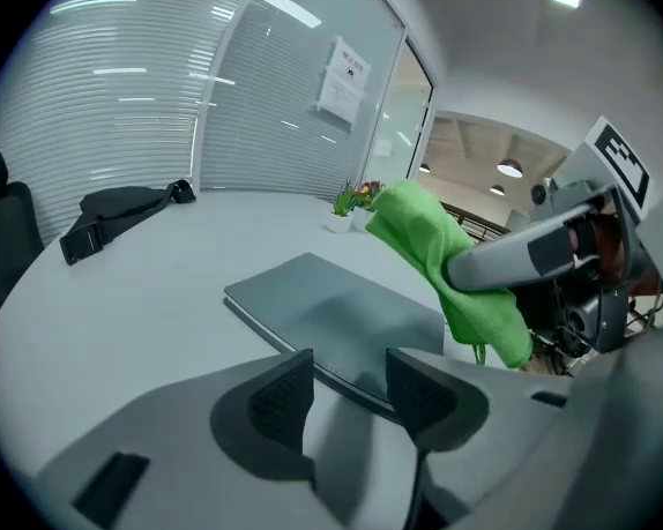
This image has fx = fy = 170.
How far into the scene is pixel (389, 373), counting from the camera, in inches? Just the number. 3.4
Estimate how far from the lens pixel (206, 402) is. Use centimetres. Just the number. 3.9
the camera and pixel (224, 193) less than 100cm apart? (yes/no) Yes
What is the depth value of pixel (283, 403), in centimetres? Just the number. 6.2
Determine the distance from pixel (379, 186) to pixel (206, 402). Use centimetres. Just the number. 51.2
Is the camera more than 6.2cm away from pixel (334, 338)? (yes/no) Yes
